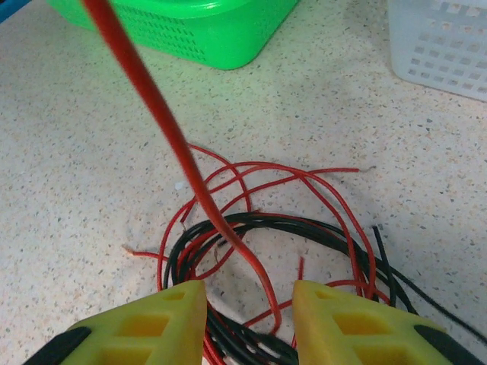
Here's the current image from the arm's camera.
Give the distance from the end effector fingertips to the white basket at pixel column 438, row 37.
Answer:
Approx. 8.5 inches
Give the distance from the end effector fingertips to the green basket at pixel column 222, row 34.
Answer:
Approx. 9.1 inches
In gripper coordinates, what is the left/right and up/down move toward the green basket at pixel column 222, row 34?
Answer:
Left: 0.8 inches / up: 3.0 inches
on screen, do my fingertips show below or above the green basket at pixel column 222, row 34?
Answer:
Below
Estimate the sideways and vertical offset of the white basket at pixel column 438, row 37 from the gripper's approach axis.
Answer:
Right: 5.1 inches / up: 2.9 inches
